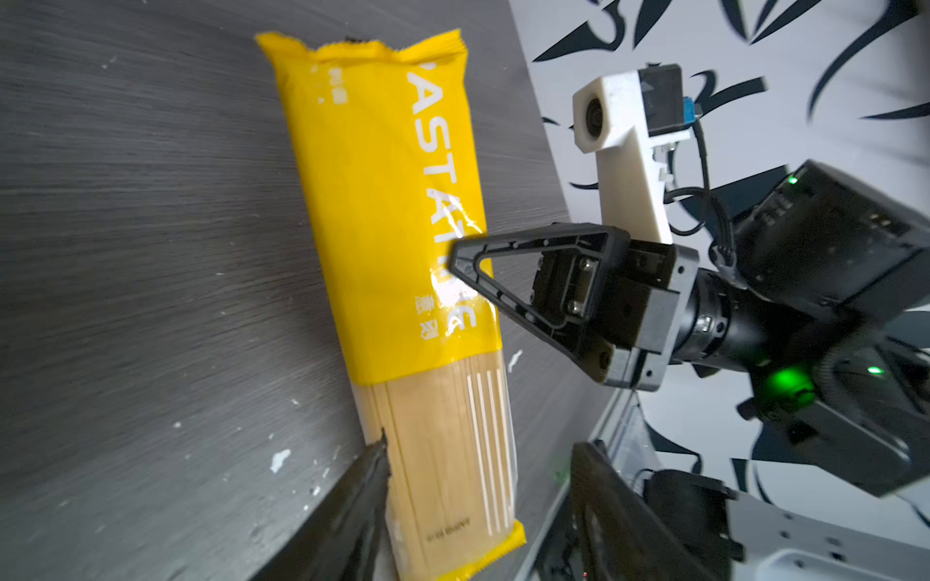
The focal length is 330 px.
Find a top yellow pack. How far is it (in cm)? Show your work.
Position in the image: (376, 103)
Edge pixels: (309, 212), (476, 166)
Apparent span = sqrt((476 - 309)^2 + (212 - 166)^2) = 173 px
Physical span ≈ 8.1 cm
Distance from the camera = focal length * physical span / apparent span = 330 * 8.1 / 173 = 15.5 cm
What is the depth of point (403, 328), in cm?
15.9
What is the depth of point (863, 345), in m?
0.157
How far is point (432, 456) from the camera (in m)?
0.171
